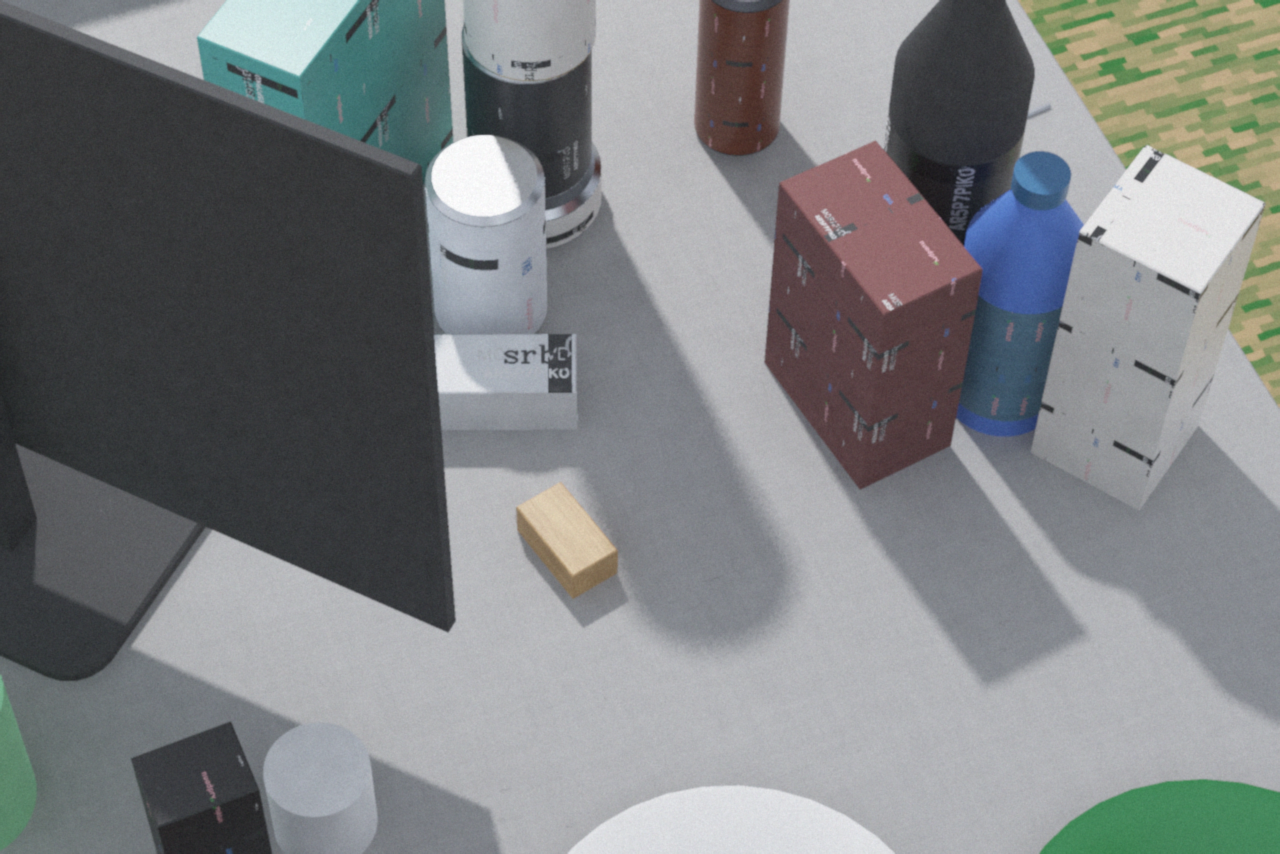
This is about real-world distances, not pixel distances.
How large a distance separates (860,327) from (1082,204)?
11.08 inches

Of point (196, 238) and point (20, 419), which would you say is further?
point (20, 419)

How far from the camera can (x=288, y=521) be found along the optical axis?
1.423 metres

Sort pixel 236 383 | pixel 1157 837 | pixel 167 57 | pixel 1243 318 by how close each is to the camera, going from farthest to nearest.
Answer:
pixel 1243 318
pixel 167 57
pixel 1157 837
pixel 236 383

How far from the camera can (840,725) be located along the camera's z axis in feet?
4.910

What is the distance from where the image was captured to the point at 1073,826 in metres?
1.445

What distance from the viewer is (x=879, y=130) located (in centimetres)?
174.2

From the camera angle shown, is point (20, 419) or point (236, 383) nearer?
point (236, 383)

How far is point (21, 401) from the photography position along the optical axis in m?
1.458

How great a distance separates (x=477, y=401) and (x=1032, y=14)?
132.1 cm

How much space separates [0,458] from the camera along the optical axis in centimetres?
148.6

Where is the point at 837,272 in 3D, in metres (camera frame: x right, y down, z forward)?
(0.104, -0.082, 1.484)

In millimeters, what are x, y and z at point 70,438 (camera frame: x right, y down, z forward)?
(-297, 6, 1465)

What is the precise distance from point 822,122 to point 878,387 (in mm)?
291

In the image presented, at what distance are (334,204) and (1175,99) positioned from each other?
1.649 meters

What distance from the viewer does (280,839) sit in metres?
1.439

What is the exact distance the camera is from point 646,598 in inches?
60.68
